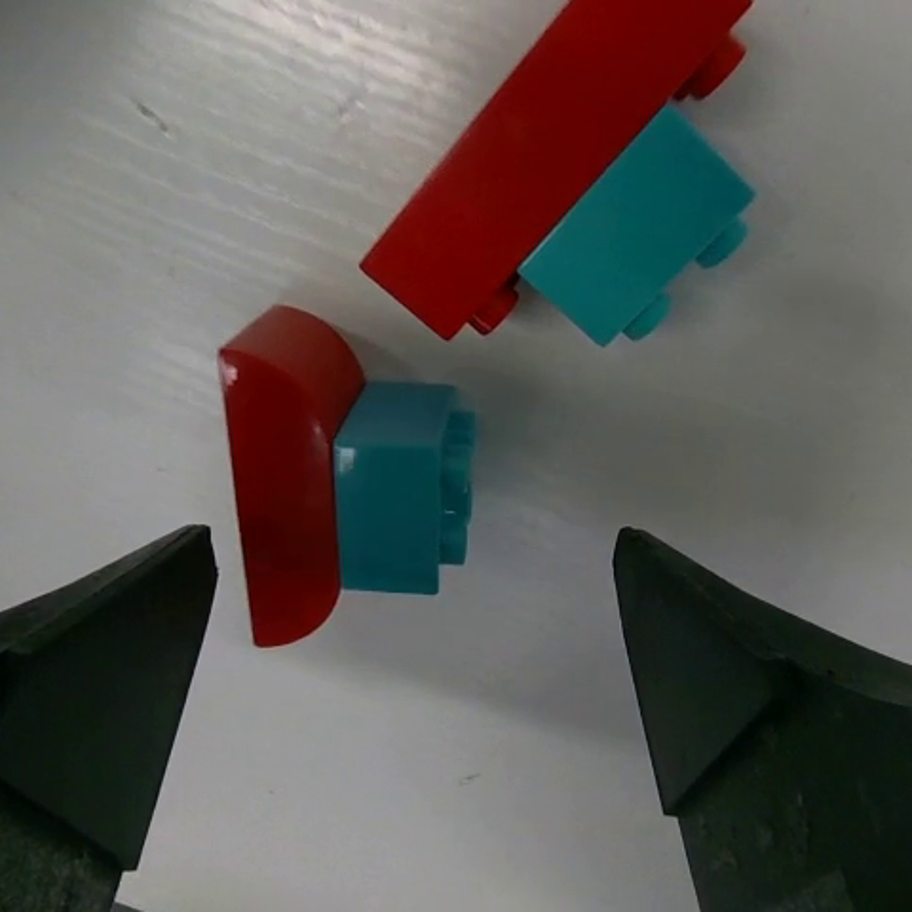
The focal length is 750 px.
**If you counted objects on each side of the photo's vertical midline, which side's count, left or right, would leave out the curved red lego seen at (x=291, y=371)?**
Right

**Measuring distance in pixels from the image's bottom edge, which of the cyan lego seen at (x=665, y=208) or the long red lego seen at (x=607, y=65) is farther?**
The long red lego

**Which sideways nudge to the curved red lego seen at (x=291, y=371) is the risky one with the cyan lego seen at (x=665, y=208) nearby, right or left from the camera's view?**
Right

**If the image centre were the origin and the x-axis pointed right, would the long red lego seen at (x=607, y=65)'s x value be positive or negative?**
Positive

